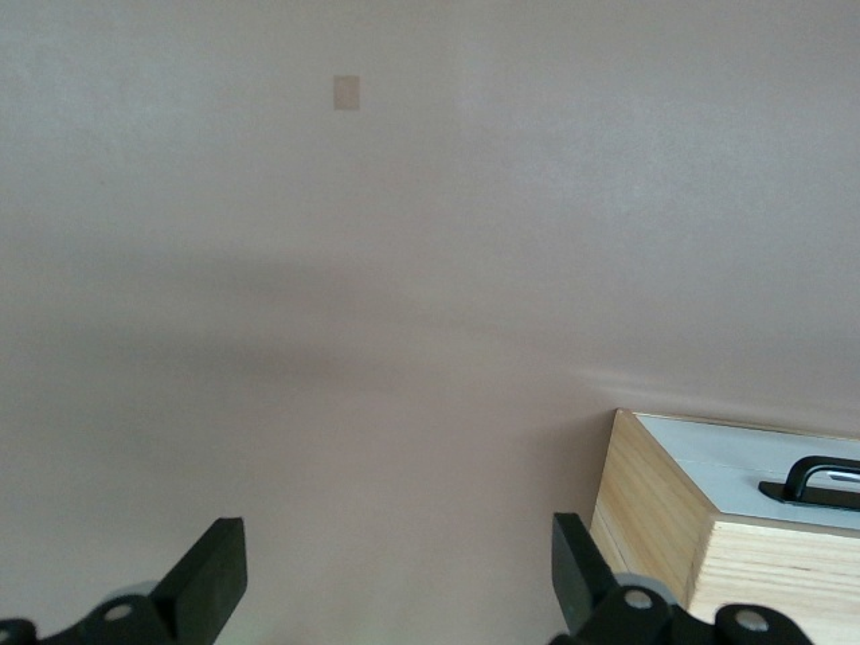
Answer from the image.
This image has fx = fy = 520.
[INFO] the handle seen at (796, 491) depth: 0.391 m
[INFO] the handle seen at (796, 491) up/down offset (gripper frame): down: 0.081 m
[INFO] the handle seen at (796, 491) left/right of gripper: right
